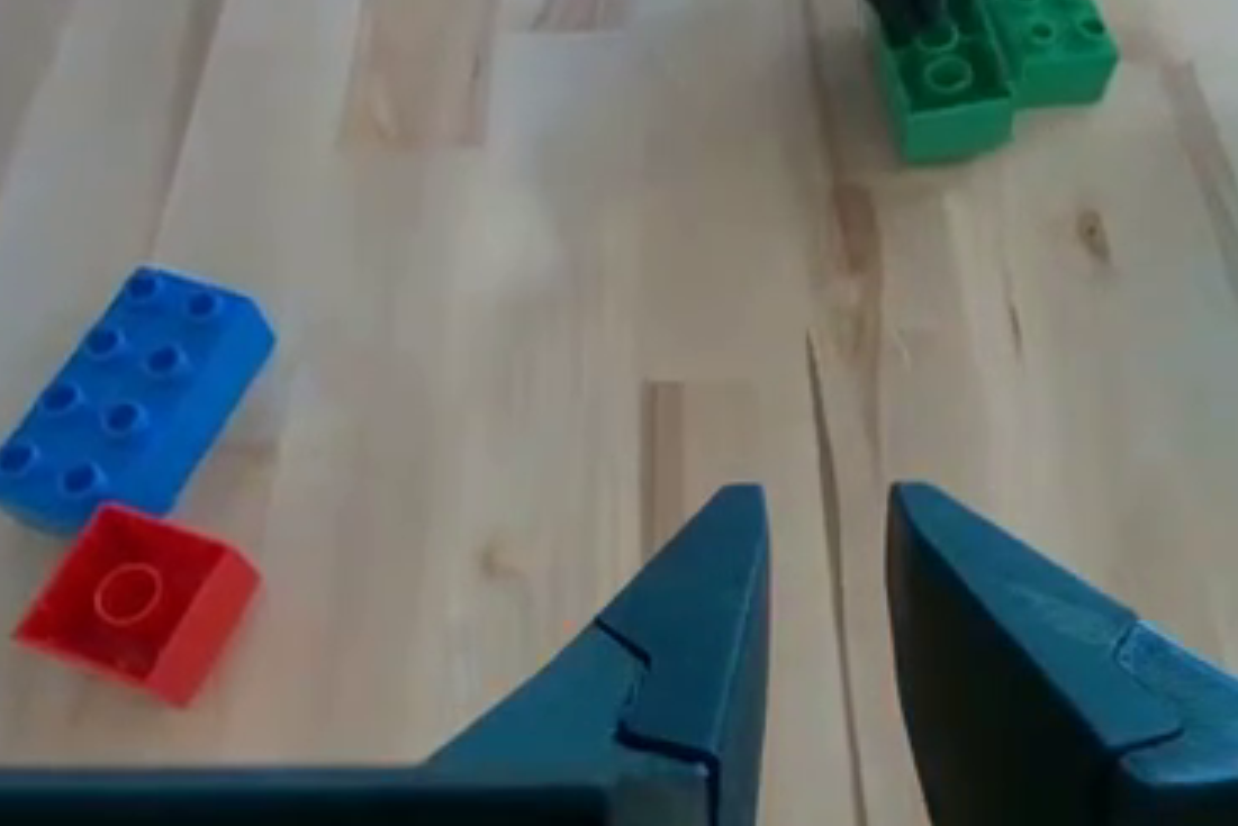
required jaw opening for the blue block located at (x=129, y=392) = 1.4 inches
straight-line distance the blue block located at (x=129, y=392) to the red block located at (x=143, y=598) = 1.9 inches
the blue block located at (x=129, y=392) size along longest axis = 2.5 inches
